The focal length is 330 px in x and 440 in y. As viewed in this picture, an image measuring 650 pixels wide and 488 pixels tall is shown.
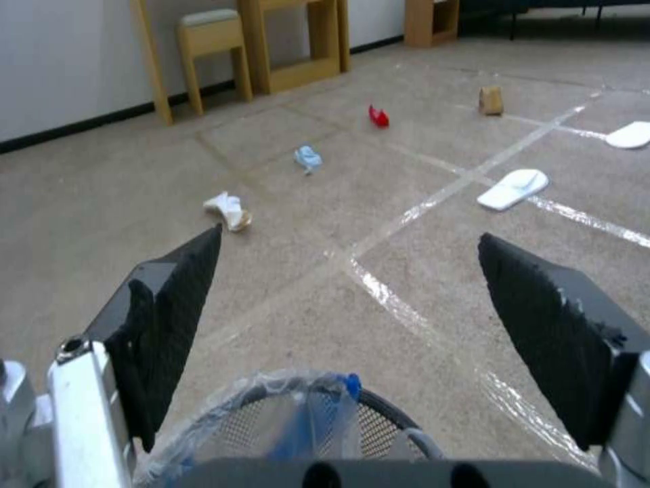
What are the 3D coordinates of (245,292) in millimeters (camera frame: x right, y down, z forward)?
(-189, 84, 785)

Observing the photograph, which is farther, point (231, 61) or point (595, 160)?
point (231, 61)

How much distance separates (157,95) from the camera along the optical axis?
6.378 feet

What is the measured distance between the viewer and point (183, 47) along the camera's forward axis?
188.8 cm

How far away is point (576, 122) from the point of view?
52.52 inches

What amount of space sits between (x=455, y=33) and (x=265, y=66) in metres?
1.950

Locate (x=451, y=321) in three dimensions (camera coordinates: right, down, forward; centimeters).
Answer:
(24.9, 11.3, 65.5)

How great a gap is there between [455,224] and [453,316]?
294 millimetres

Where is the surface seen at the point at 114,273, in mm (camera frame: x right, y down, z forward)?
(-579, 58, 905)

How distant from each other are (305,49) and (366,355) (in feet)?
8.441

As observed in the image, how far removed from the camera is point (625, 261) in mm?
727

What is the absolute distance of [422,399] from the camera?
1.777 feet

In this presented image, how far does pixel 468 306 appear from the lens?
2.233 feet

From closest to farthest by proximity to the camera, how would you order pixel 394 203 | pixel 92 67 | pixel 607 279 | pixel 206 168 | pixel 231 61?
pixel 607 279 → pixel 394 203 → pixel 206 168 → pixel 92 67 → pixel 231 61

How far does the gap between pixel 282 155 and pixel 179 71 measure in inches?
52.35

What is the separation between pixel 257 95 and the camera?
2252 mm

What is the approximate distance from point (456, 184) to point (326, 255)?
0.490 metres

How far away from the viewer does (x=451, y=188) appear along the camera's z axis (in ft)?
3.432

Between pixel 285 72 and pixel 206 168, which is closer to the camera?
pixel 206 168

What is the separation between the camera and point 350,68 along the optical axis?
2631mm

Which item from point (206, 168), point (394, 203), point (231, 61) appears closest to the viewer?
point (394, 203)

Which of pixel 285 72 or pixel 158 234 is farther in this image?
pixel 285 72

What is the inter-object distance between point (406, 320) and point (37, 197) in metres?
1.550
